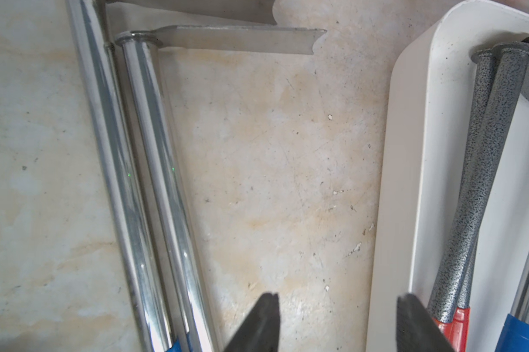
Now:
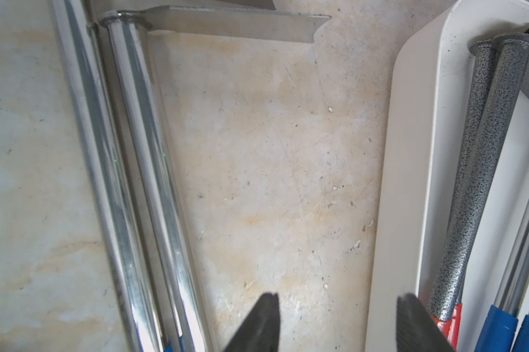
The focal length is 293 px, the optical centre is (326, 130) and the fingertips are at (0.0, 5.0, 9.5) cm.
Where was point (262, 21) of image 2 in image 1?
[264, 36]
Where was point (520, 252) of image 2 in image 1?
out of view
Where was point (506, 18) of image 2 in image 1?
[501, 27]
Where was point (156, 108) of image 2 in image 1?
[166, 119]
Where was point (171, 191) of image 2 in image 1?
[178, 196]
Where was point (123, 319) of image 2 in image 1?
[136, 315]
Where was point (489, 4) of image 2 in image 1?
[481, 14]
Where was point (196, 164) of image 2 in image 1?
[202, 170]
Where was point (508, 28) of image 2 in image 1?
[506, 37]
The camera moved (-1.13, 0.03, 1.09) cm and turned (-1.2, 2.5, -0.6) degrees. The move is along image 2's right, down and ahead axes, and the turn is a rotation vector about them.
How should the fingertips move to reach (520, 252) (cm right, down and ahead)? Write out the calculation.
In image 1: out of view, so can't triangulate
Depth by eye ~ 27.9 cm
Right of the camera ~ 18.4 cm
Down from the camera ~ 10.9 cm
From the fingertips = (right, down, depth) - fingertips = (18.4, 10.9, 27.9) - (0.0, 5.0, 9.5) = (18.4, 5.9, 18.4) cm
Would the fingertips close on that exact spot? no
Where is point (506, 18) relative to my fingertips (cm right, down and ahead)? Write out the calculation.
In image 1: (501, 27)
Lens distortion: small
With the camera's turn undone = (501, 27) rotated by (1.2, -2.5, 0.6) degrees = (486, 24)
Shift in x = 486 - 506 = -20 px
Pixels from centre = 486 - 326 = 160 px
Depth = (focal length * move right - pixels from centre * move ahead) / shift = (293 * (-1.13) - 160 * 1.09) / (-20) = (-331.09 - 174.4) / (-20) = -505.49 / (-20) = 25.3 cm
Right of the camera ~ 15.6 cm
Down from the camera ~ -9.0 cm
From the fingertips = (right, down, depth) - fingertips = (15.6, -9.0, 25.3) - (0.0, 5.0, 9.5) = (15.6, -14.0, 15.8) cm
Would the fingertips close on that exact spot? no
